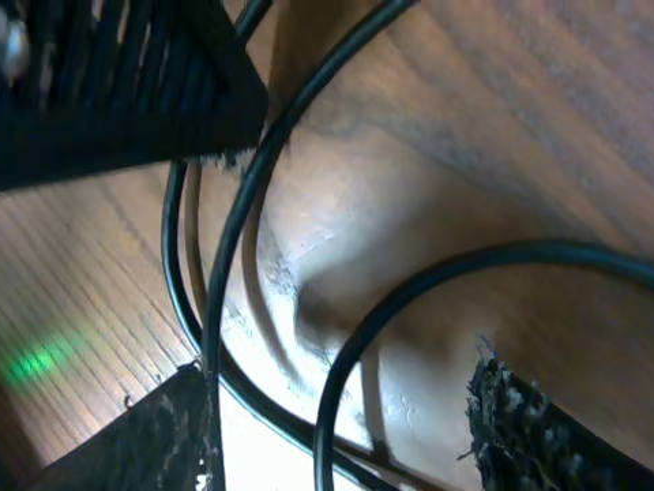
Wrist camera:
Depth to pixel x=11, y=378, please.
=> Approximately 0.166 meters.
Depth to pixel x=367, y=439, please.
=> Approximately 0.118 meters.
Depth to pixel x=478, y=212, please.
=> Approximately 0.101 meters.
Depth to pixel x=417, y=156, please.
=> Approximately 0.103 meters.
